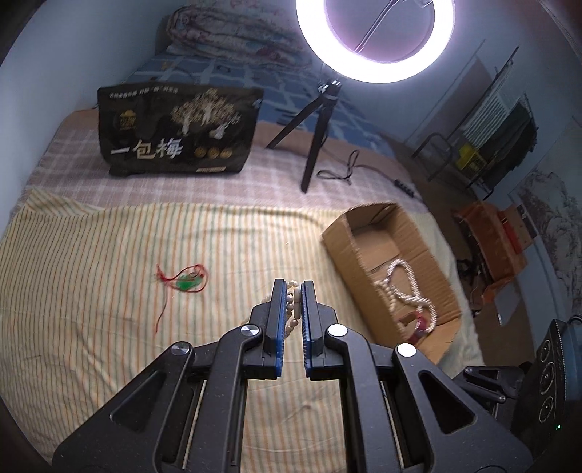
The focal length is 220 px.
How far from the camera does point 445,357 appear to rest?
0.301 m

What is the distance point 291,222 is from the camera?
34.3 centimetres

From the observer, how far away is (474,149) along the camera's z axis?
1.555 meters

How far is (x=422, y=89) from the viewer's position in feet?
4.815

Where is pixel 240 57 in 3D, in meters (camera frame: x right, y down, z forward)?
(-0.232, -0.776, 0.775)

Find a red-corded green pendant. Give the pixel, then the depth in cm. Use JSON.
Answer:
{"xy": [187, 280], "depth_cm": 23.6}

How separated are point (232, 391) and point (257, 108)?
0.322 metres

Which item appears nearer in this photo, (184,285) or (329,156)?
(184,285)

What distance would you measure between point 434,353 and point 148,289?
1.297 ft

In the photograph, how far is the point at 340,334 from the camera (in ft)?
0.248

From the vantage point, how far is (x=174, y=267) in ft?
0.774

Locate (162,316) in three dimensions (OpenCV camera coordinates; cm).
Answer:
(-13.9, 9.3, 20.0)

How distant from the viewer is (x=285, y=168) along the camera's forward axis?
421mm

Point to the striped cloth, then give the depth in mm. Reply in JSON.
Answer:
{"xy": [109, 262], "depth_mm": 199}

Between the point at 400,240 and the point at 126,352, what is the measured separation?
46.0 centimetres

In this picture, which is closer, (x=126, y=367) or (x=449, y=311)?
(x=126, y=367)

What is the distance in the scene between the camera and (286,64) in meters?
0.858

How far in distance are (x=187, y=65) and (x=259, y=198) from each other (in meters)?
0.728

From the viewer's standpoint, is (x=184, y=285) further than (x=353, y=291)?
No
